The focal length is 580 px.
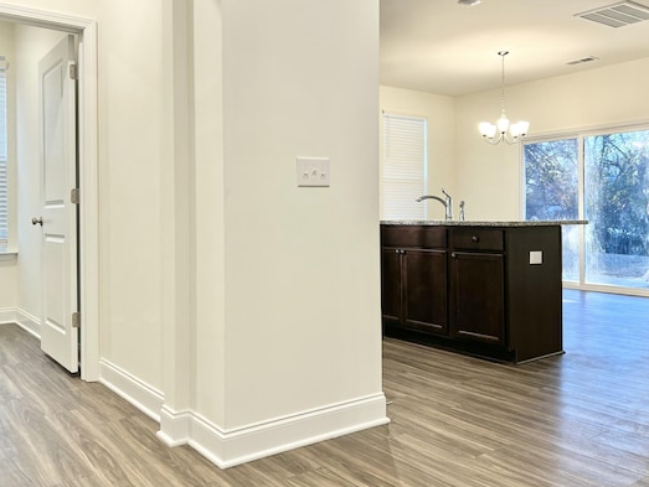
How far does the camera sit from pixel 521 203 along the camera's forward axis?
7965 millimetres

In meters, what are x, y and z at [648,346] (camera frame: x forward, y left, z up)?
(4.09, -2.28, -0.72)

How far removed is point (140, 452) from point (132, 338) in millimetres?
805

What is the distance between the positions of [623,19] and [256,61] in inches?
172

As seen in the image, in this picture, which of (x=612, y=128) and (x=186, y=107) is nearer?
(x=186, y=107)

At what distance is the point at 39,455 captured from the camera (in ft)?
7.48

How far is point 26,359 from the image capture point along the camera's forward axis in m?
3.81

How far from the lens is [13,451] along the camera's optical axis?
2317 millimetres

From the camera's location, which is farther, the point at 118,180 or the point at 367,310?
the point at 118,180

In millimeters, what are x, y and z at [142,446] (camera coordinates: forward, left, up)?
(2345, 735, -819)

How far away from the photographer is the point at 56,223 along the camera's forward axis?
3.63 meters

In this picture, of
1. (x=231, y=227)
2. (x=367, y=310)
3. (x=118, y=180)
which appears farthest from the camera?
(x=118, y=180)

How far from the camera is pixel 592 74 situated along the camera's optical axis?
702cm

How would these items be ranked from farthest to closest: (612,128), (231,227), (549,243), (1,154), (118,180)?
(612,128) > (1,154) > (549,243) > (118,180) > (231,227)

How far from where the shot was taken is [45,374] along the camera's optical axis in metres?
3.44

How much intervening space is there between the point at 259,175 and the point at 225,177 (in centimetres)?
15

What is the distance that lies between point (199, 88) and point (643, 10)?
4.43m

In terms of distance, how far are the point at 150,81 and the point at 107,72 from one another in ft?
2.21

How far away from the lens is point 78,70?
333 cm

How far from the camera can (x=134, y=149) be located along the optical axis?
2.90m

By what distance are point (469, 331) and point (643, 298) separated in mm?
3786

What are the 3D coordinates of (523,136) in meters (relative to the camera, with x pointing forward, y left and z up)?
(7.84, -2.72, 1.46)

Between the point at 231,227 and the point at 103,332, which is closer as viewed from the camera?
the point at 231,227
